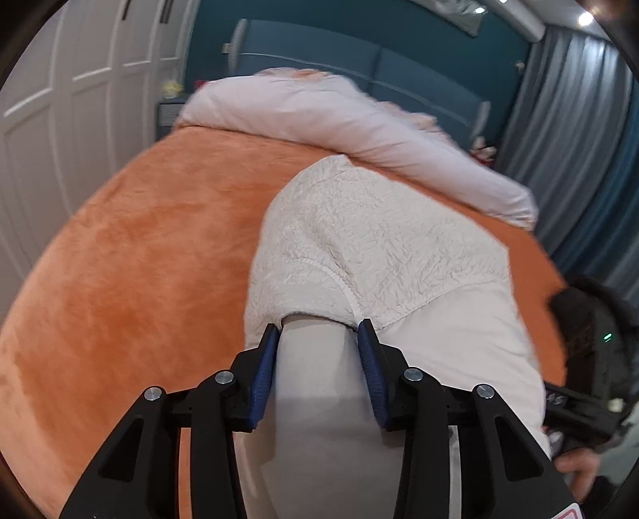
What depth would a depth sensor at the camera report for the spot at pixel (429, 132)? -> Estimated at 119cm.
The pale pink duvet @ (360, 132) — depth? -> 73cm or so.
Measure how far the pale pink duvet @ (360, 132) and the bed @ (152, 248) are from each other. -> Close to 71cm.
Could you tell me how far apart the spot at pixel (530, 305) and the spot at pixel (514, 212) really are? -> About 68cm.
